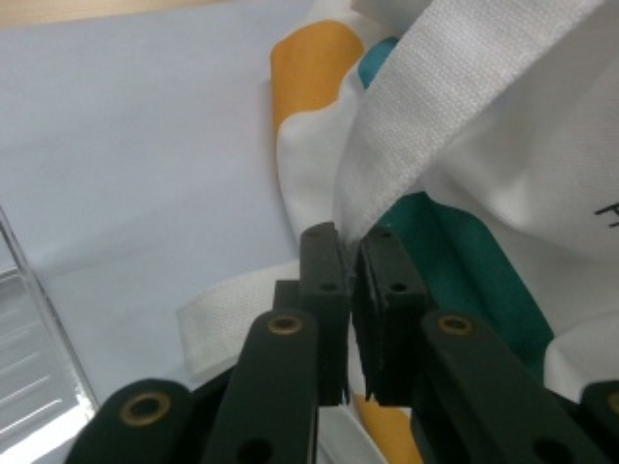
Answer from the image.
Which one is closer to the lens, the spot at column 155, row 186 or the spot at column 616, row 435, in this image? spot at column 616, row 435
Depth estimate for the spot at column 387, row 132, please. Measure in inches. Leave out the unit. 3.8
Please determine how far apart the spot at column 16, row 124 and the spot at column 459, row 405 are. Measure in inches. Leave out the unit. 9.3
How far off is the spot at column 387, row 132 from the spot at column 616, row 435 (inches)? Leave out the unit. 2.7
how much further is the spot at column 153, row 51 than the spot at column 459, row 405 from the cam
Measure in inches. Leave out the unit. 7.9
Give me the depth of the spot at column 16, row 124. Measure in inches. Leave out the unit. 8.1
